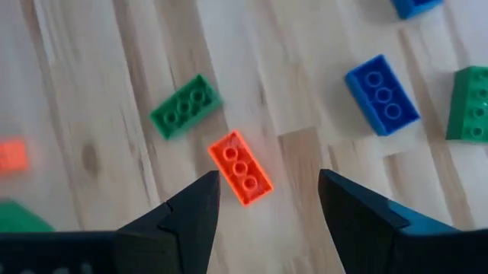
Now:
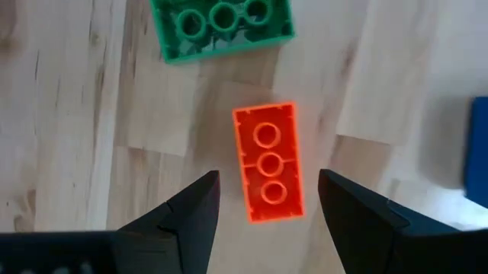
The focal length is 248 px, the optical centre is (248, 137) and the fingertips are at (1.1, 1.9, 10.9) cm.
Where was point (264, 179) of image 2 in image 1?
[241, 178]
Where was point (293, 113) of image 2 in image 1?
[237, 136]
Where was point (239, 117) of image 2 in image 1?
[212, 150]
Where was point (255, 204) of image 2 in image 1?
[241, 194]
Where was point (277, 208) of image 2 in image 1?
[255, 191]
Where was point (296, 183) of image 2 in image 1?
[259, 172]
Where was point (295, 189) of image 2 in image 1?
[261, 176]
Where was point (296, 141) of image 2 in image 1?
[246, 149]
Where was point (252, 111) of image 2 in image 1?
[217, 144]
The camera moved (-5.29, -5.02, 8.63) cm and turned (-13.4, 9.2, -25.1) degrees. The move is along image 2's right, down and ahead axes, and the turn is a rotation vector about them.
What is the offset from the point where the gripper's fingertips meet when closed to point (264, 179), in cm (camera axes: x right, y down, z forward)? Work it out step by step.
Match in image 1: (241, 178)
Lens distortion: small
Without the rotation = (241, 178) rotated by (13.4, -9.2, 25.1) degrees = (198, 106)
Disparity in y = 106 - 179 = -73 px
Pixels from centre = 106 - 137 = -31 px
Depth = (focal length * move down - pixels from centre * move ahead) / disparity = (248 * (-5.02) - (-31) * 8.63) / (-73) = (-1244.96 - (-267.53)) / (-73) = -977.43 / (-73) = 13.4 cm
Right of the camera = (x - centre x) * depth / focal length = (264 - 248) * 13.4 / 248 = 0.9 cm
Down from the camera = (y - centre y) * depth / focal length = (179 - 137) * 13.4 / 248 = 2.3 cm
Offset = (right, down, depth) - fingertips = (0.9, 2.3, 13.4) - (1.1, 1.9, 10.9) = (-0.2, 0.4, 2.5) cm
Would the fingertips close on that exact spot? no
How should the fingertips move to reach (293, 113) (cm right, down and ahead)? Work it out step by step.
Match in image 1: (237, 136)
Lens distortion: small
Without the rotation = (237, 136) rotated by (13.4, -9.2, 25.1) degrees = (211, 64)
Disparity in x = 211 - 293 = -82 px
Pixels from centre = 211 - 248 = -37 px
Depth = (focal length * move right - pixels from centre * move ahead) / disparity = (248 * (-5.29) - (-37) * 8.63) / (-82) = (-1311.92 - (-319.31)) / (-82) = -992.61 / (-82) = 12.1 cm
Right of the camera = (x - centre x) * depth / focal length = (293 - 248) * 12.1 / 248 = 2.2 cm
Down from the camera = (y - centre y) * depth / focal length = (113 - 137) * 12.1 / 248 = -1.2 cm
Offset = (right, down, depth) - fingertips = (2.2, -1.2, 12.1) - (1.1, 1.9, 10.9) = (1.1, -3.1, 1.2) cm
Would the fingertips close on that exact spot? no
